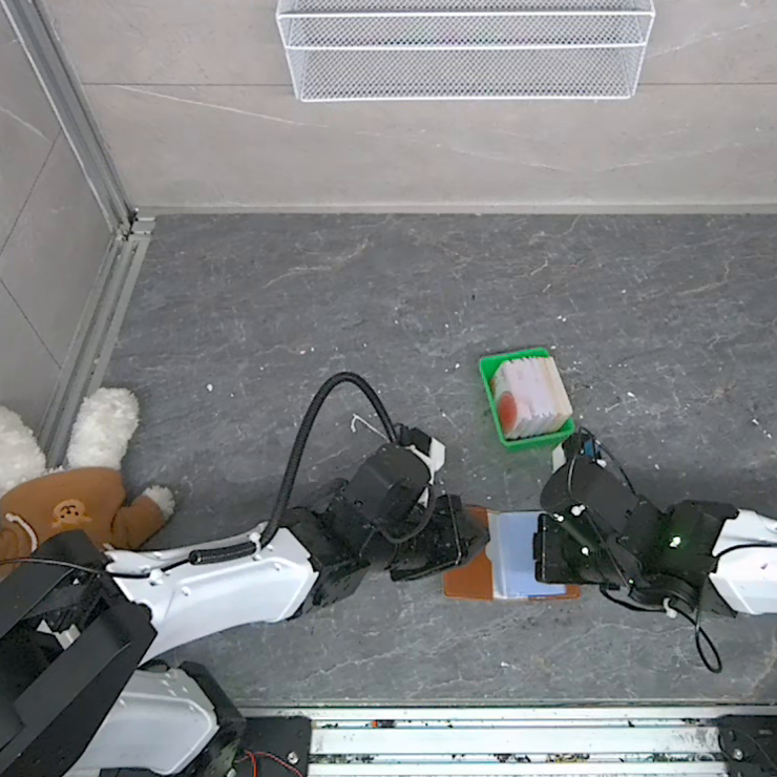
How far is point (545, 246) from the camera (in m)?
1.192
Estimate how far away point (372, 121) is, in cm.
114.5
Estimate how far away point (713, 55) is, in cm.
105.2
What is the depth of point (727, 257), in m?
1.178
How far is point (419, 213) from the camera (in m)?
1.242
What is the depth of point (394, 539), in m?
0.701
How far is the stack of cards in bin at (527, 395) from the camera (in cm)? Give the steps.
Physical size ≈ 9.6 cm
Edges: (493, 412), (561, 378)
Size in pixels = √((561 − 493)² + (412 − 378)²) = 76 px
Focal length ≈ 760 px
Distance = focal length × physical size ÷ size in pixels = 760 × 9.6 ÷ 76 = 96.0 cm
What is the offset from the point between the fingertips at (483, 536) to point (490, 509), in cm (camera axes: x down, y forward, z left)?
-1.2, 5.7, -1.1
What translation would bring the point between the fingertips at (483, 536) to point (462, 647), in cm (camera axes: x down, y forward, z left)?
10.9, -3.0, 2.4
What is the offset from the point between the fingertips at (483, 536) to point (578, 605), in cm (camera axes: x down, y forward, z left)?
7.5, -0.5, -10.4
